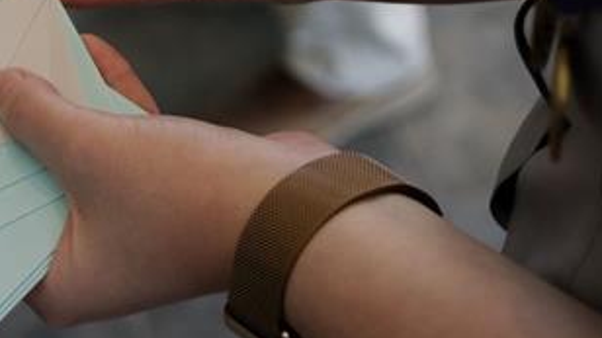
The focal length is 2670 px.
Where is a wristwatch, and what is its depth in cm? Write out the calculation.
Position in the image: (290, 241)
Endpoints: (241, 335), (354, 155)
Apparent size = √((354 − 241)² + (335 − 155)²) = 213 px
True size ≈ 6.5 cm
Distance from the camera = focal length × true size / apparent size = 2670 × 6.5 / 213 = 81.5 cm
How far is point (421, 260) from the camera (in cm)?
79.1
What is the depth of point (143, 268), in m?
0.859
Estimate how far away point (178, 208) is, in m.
0.843
